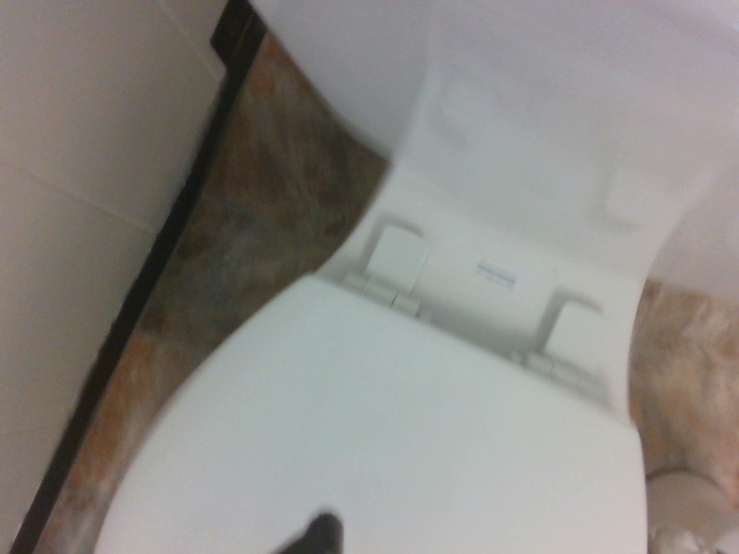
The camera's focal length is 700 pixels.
Which is closer to the camera if you compare the surface at (261,90) and the seat hinges seen at (398,255)? Answer in a sentence.
That's the seat hinges seen at (398,255).
How far away does the surface at (501,510) sit from the point where this was shot? No need to be exact. Answer in a sentence.
It's 45cm away.
Say which is more distant from the camera: the surface at (670,365) or the surface at (185,423). Answer in a sentence.
The surface at (670,365) is the more distant one.
How far is the surface at (224,17) from me, looking through this camera? No need to be exact. Answer in a sentence.
The camera is 79cm from the surface at (224,17).
hey which is further back, the surface at (672,354) or the surface at (415,252)
Answer in a sentence.
The surface at (672,354) sits farther back.
Estimate the true distance between the surface at (670,365) and the seat hinges seen at (398,255). No need to be exact. Tell me briefly.
Just about 56cm.
